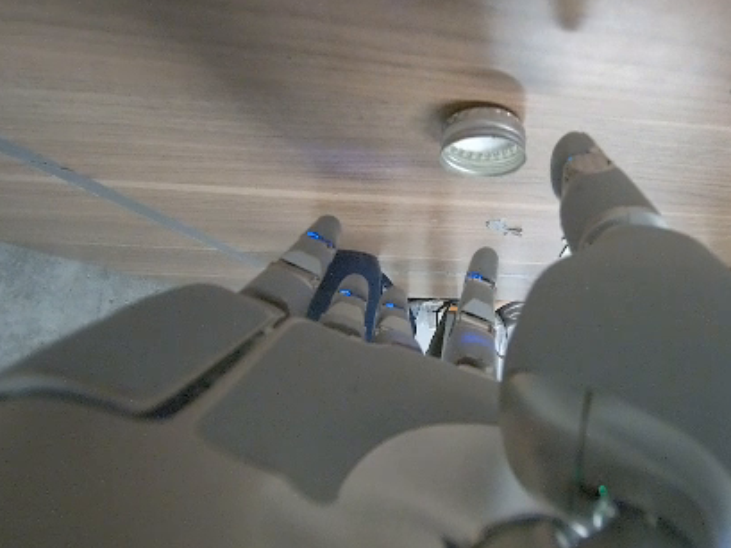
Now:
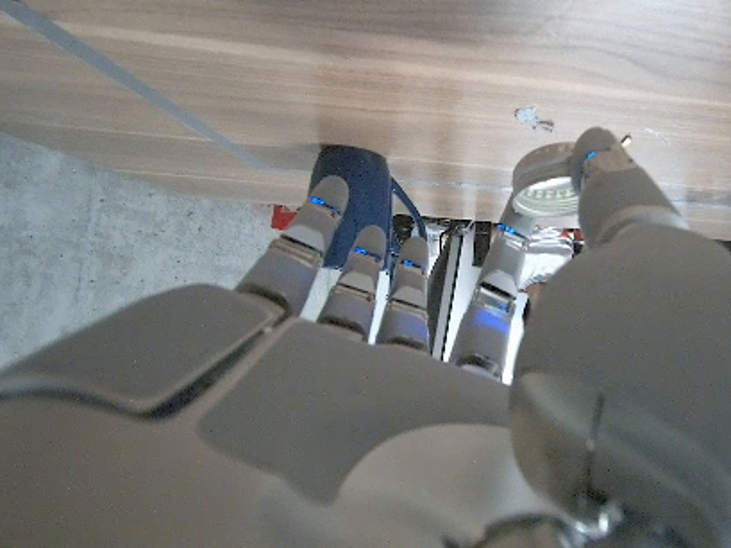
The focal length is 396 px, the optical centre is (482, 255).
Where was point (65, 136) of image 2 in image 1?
[85, 250]
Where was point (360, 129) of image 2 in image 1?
[351, 238]
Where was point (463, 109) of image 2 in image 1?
[441, 222]
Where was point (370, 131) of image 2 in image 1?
[361, 239]
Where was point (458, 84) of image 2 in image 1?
[433, 207]
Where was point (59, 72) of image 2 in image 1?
[91, 209]
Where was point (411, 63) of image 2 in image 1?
[392, 195]
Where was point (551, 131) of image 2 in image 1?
[520, 235]
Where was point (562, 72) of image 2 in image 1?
[519, 197]
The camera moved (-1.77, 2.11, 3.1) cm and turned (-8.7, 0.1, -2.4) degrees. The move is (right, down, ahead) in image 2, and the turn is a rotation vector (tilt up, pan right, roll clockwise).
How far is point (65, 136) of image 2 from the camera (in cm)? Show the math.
Match in image 1: (85, 250)
Lens distortion: small, but non-square pixels can throw off triangulation
Depth by eye ≈ 39.3 cm
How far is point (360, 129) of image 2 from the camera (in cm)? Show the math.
Match in image 1: (351, 238)
Lens distortion: small, but non-square pixels can throw off triangulation
Depth by eye ≈ 32.3 cm
